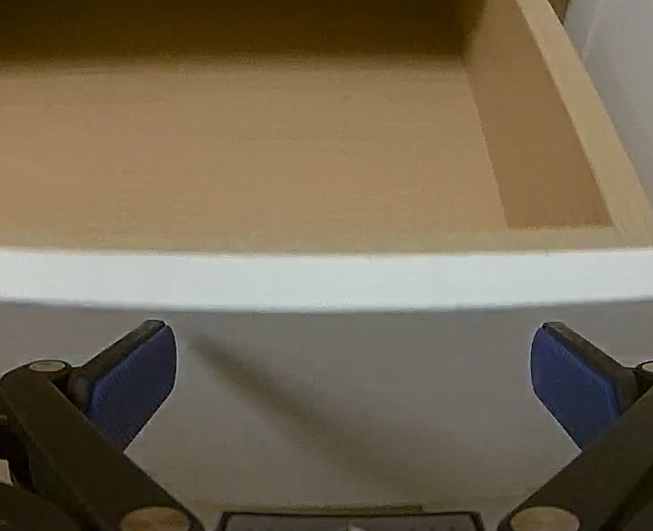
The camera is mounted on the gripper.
1. Tell me which of the point at <602, 452> and the drawer at pixel <182, 126> sits nearer to the lens. Use a full sentence. Answer NOT_FOUND if you can't see it.
From the camera's viewpoint, the closer of the point at <602, 452> and the drawer at pixel <182, 126> is the point at <602, 452>.
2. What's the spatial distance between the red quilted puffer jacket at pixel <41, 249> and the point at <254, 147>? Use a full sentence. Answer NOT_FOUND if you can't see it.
NOT_FOUND
3. Which is more close to camera, the point at <362, 176> or the point at <607, 503>? Use a full sentence.
Looking at the point at <362, 176> and the point at <607, 503>, what sits nearer the lens is the point at <607, 503>.
4. Depth of the point at <371, 81> from the viewer? Use a full sentence.
The picture puts the point at <371, 81> at a depth of 38.7 centimetres.
